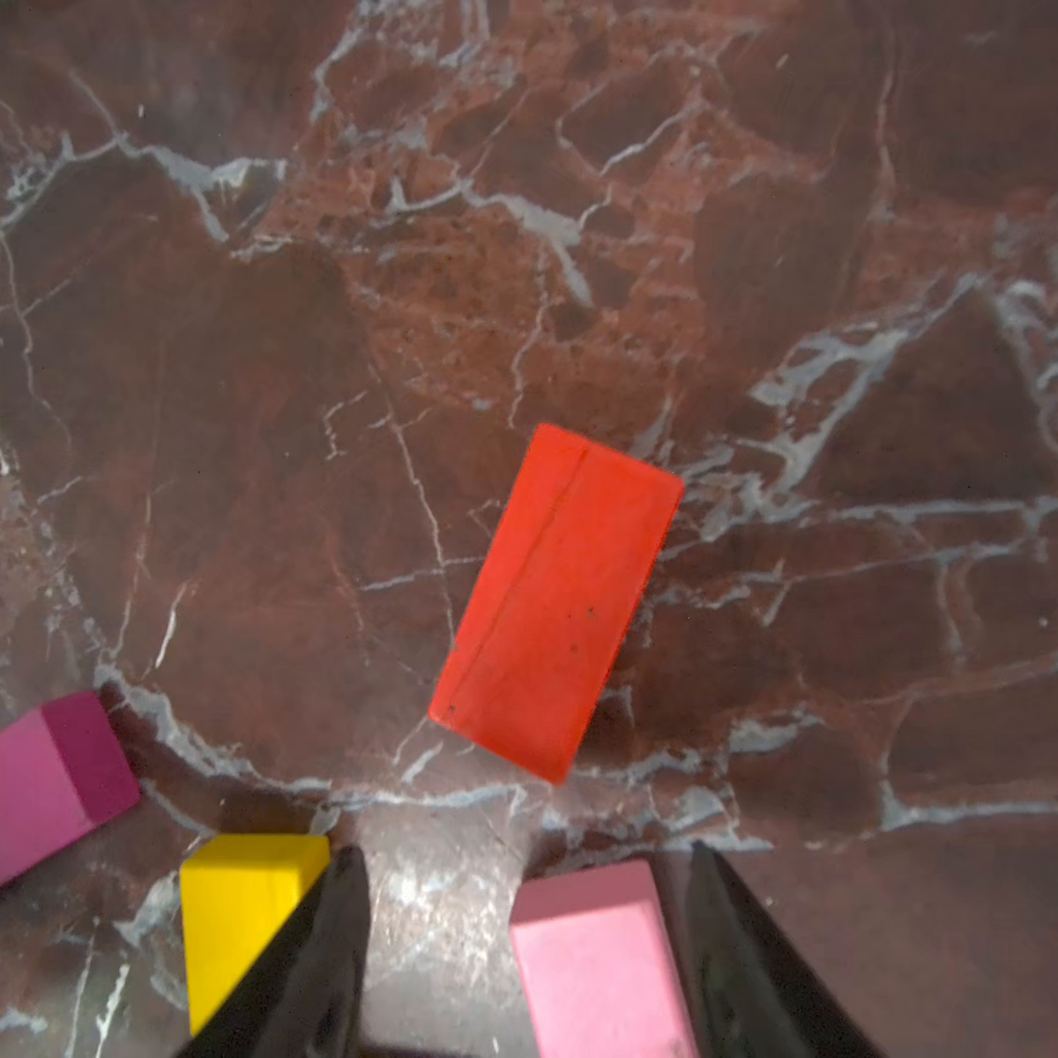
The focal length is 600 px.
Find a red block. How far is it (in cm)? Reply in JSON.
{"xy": [592, 504], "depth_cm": 11.3}
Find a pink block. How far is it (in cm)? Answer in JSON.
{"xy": [45, 780], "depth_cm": 13.4}
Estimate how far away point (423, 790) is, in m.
0.134
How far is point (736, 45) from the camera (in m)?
0.121
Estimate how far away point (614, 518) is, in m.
0.112
